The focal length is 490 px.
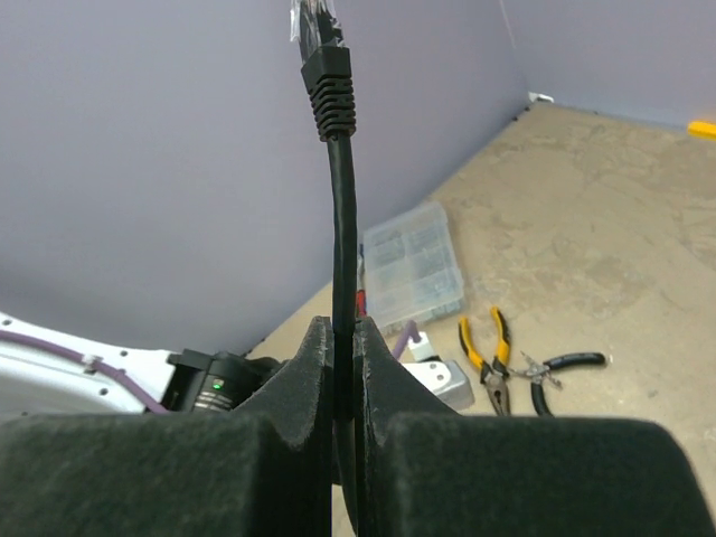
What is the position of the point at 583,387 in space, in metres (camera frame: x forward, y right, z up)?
(0.506, 0.235, -0.124)

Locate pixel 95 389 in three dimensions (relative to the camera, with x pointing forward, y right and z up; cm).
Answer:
(35.6, -19.6, -9.1)

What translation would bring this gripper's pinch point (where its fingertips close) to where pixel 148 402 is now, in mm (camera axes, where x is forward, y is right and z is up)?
(206, -151, -71)

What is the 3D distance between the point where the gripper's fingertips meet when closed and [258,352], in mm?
693

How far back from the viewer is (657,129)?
2.271 ft

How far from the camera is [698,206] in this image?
0.577 m

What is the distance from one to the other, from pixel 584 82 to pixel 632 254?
35.3 cm

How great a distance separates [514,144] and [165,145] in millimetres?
556

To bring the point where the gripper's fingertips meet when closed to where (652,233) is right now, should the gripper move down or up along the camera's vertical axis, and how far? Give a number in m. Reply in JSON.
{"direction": "up", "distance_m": 0.070}

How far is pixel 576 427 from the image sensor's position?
34mm

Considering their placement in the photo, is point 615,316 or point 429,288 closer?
point 615,316

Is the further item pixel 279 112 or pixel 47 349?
pixel 279 112

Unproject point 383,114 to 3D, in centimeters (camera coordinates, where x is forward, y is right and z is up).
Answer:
(79.7, 4.1, 25.1)

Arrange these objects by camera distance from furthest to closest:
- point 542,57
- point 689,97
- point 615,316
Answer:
point 542,57 > point 689,97 > point 615,316

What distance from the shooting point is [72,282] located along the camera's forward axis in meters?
0.676

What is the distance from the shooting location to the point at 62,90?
578 millimetres

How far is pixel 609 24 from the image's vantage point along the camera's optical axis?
677 mm

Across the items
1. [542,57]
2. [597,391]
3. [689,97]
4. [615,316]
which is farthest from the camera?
[542,57]

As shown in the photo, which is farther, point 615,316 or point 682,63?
point 682,63

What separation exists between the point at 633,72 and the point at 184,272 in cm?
72.5

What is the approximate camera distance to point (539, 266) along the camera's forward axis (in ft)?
2.086

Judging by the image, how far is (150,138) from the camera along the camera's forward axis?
646mm

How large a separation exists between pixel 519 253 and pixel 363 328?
0.583 meters

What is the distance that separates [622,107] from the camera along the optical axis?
2.483 feet

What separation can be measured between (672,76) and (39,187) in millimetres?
841

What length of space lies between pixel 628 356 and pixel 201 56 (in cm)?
62.5

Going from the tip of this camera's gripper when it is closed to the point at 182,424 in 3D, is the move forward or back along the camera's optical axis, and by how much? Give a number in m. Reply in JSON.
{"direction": "back", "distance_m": 0.115}
